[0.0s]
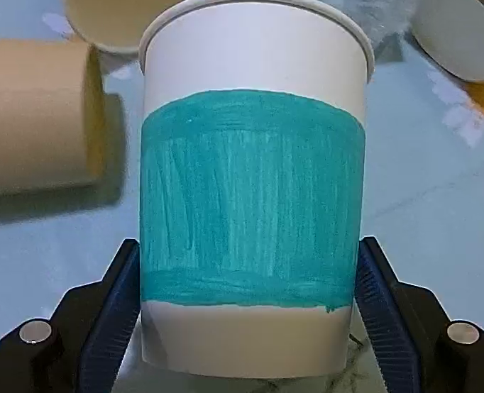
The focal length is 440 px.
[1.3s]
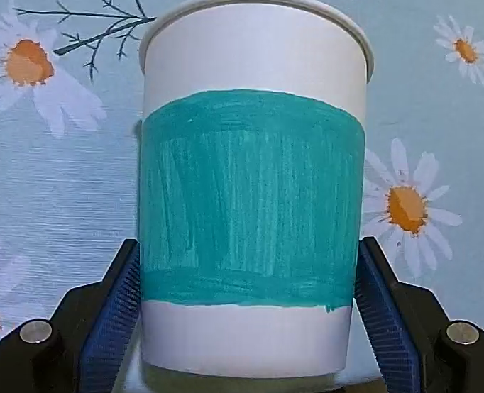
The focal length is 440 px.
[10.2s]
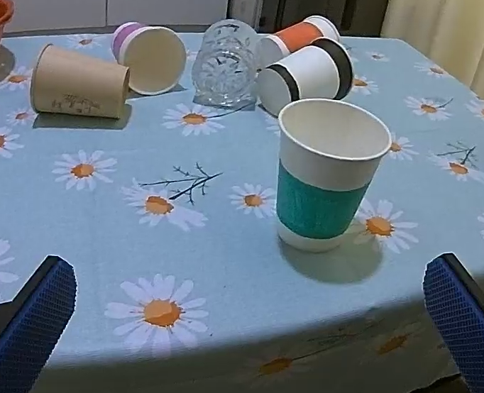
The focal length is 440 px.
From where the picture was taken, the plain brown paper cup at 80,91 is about 14.9 inches away.
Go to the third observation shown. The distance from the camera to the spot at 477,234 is 13.5 inches.
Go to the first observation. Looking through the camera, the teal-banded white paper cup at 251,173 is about 3.7 inches away.
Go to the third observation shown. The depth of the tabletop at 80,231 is 11.8 inches.
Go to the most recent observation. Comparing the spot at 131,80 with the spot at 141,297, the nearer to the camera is the spot at 141,297.
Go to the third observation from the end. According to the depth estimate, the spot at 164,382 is 5.8 inches from the camera.
